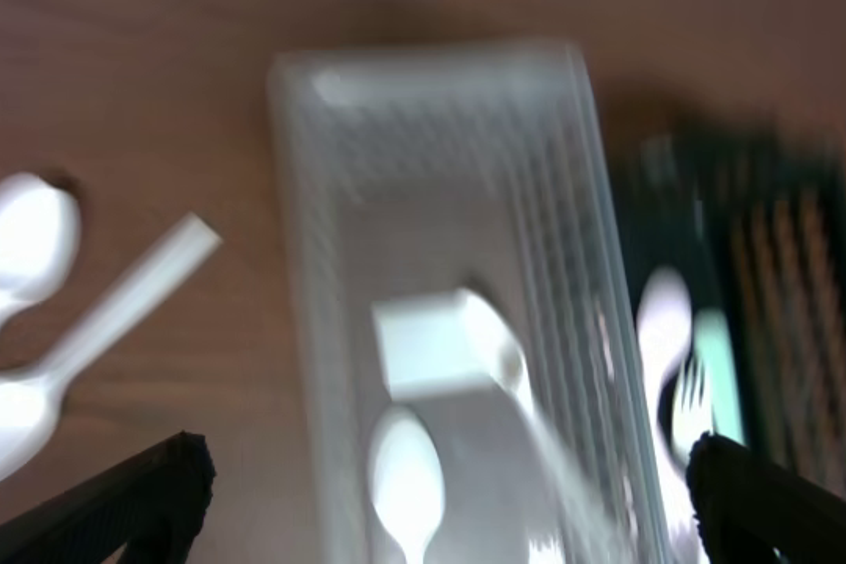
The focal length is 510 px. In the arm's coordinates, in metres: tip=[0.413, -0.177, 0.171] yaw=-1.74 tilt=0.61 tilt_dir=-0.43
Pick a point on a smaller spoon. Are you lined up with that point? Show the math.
Smaller spoon: at (406, 475)
Where the gripper would land, going straight down: (381, 390)
Offset right in the picture ≈ 0.014 m
Offset up in the picture ≈ -0.043 m
Picture right, in the arm's axes = (cos(yaw), sin(yaw)) = (cos(-1.74), sin(-1.74)) = (-0.168, -0.986)
Picture up, in the arm's axes = (-sin(yaw), cos(yaw)) = (0.986, -0.168)
Move = offset right × picture right + offset up × picture up = 0.014 × (-0.168, -0.986) + (-0.043) × (0.986, -0.168) = (-0.045, -0.007) m
New position = tip + move = (0.413, -0.177) + (-0.045, -0.007) = (0.368, -0.184) m
Length of the move = √((-0.045)² + (-0.007)²) = 0.046 m
Lined up (within 0.02 m)? 0.046 ≥ 0.02, so no
